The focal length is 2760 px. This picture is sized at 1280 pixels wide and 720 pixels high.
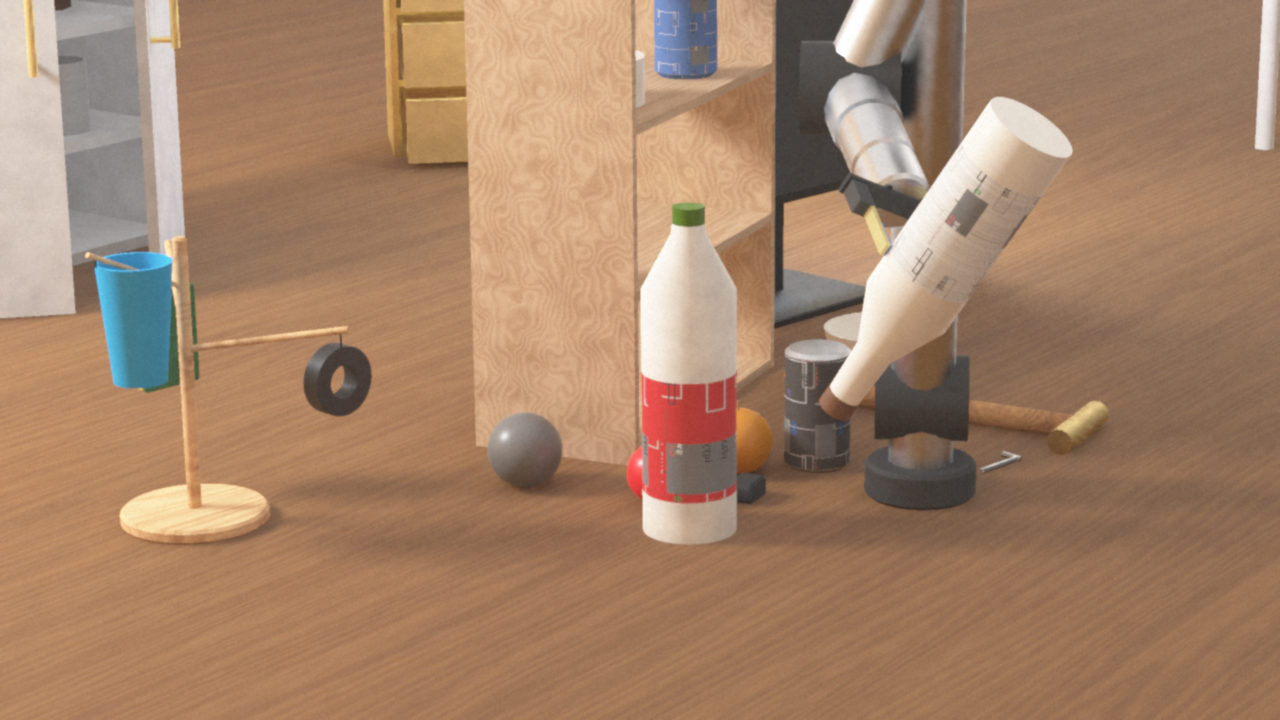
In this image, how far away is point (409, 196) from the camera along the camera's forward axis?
395.4 centimetres

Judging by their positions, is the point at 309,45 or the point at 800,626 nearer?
the point at 800,626

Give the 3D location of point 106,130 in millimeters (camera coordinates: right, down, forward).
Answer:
(-697, -300, 3611)

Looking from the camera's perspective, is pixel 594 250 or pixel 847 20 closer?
pixel 847 20

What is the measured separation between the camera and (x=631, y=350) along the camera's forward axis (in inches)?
108.11

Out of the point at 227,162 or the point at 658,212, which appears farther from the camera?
the point at 227,162

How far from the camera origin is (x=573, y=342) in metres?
2.77

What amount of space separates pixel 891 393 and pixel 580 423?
1.126 feet

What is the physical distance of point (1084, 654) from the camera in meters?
2.30

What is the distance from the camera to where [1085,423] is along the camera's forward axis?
2831 mm

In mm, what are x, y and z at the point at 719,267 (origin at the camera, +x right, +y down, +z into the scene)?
(72, -84, 2516)

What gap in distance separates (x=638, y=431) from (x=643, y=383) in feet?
0.76

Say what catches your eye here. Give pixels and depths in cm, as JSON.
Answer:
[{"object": "can", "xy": [803, 412], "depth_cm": 273.5}, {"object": "ball", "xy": [525, 449], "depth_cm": 267.7}]

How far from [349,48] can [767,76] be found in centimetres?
224.3

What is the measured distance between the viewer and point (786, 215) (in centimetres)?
381.9

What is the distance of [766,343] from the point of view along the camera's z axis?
10.185 ft

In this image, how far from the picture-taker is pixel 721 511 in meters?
2.56

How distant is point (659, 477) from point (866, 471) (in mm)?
236
